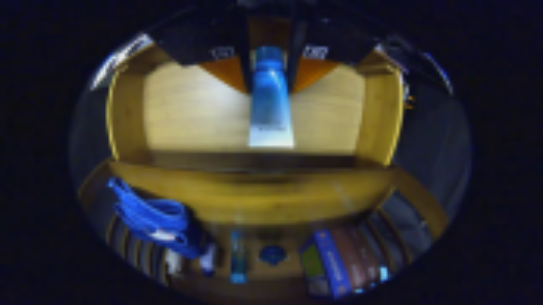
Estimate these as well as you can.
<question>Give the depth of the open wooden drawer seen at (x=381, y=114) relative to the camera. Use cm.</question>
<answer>The z-distance from the camera to the open wooden drawer seen at (x=381, y=114) is 18.9 cm.</answer>
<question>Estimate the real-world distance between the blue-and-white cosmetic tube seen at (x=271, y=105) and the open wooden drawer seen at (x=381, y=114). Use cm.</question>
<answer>The distance from the blue-and-white cosmetic tube seen at (x=271, y=105) to the open wooden drawer seen at (x=381, y=114) is 22.2 cm.</answer>
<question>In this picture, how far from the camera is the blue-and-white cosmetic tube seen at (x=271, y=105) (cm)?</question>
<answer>The z-distance from the camera to the blue-and-white cosmetic tube seen at (x=271, y=105) is 12.3 cm.</answer>
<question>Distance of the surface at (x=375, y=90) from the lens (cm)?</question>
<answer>From where the picture was taken, the surface at (x=375, y=90) is about 19.5 cm away.</answer>
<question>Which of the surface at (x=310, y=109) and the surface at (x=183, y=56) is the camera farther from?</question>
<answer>Measured from the camera, the farther of the surface at (x=310, y=109) and the surface at (x=183, y=56) is the surface at (x=310, y=109).</answer>
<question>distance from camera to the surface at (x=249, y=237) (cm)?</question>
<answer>Relative to the camera, the surface at (x=249, y=237) sits at a depth of 22.2 cm.</answer>
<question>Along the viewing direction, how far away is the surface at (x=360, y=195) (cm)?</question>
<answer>Measured from the camera, the surface at (x=360, y=195) is 18.9 cm away.</answer>
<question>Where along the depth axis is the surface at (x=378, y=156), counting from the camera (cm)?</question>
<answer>The camera depth at the surface at (x=378, y=156) is 20.2 cm.</answer>
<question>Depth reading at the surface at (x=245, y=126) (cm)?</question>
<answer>The surface at (x=245, y=126) has a depth from the camera of 24.4 cm.</answer>
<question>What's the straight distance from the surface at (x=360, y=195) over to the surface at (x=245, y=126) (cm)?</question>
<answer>The real-world distance between the surface at (x=360, y=195) and the surface at (x=245, y=126) is approximately 25.1 cm.</answer>
